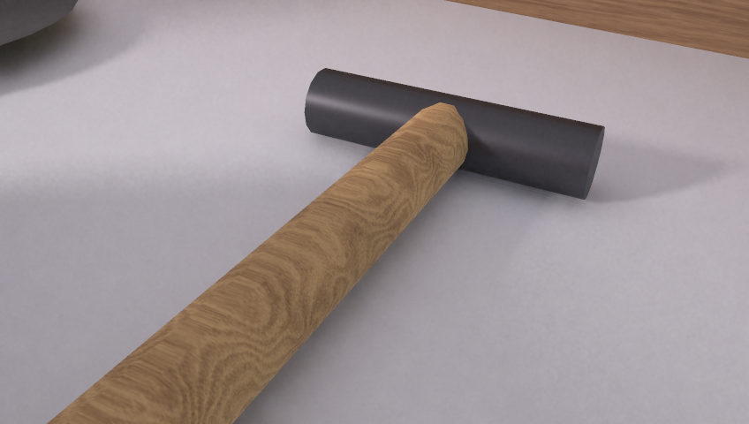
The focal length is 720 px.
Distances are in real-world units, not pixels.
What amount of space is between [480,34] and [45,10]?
0.25 meters

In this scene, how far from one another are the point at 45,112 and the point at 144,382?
0.678 ft

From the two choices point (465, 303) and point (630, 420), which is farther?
point (465, 303)

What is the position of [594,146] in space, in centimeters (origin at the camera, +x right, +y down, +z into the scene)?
(7.4, -2.2, 24.0)

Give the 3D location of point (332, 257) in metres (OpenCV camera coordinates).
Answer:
(-0.010, 0.011, 0.177)

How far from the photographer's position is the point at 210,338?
0.14m

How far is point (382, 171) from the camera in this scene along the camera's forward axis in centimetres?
21.1

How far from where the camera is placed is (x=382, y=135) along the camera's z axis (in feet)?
0.89

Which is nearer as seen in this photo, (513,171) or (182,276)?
(182,276)

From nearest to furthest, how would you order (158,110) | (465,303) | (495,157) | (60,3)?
(465,303) → (495,157) → (158,110) → (60,3)

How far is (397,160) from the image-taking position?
0.22 m

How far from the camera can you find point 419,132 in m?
0.24

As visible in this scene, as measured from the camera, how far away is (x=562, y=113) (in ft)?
1.08

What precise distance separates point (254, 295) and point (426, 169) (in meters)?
0.09

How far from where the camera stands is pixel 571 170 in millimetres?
243

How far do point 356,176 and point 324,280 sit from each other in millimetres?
45

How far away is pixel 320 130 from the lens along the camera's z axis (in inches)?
11.17
